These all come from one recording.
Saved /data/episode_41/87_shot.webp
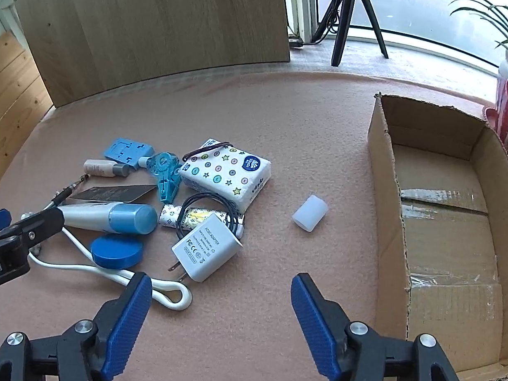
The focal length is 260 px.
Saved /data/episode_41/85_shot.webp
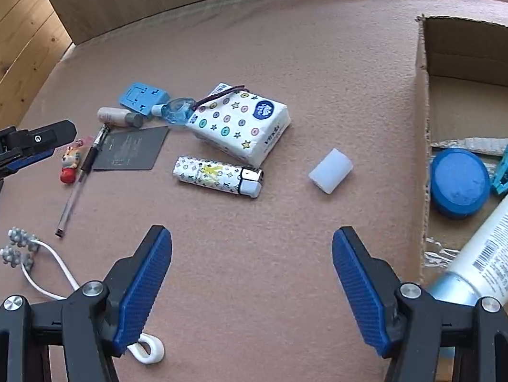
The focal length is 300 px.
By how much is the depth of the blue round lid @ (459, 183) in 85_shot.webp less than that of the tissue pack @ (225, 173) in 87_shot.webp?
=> 7.1 cm
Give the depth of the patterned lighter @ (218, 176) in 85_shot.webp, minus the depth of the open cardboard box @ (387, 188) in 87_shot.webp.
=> 6.6 cm
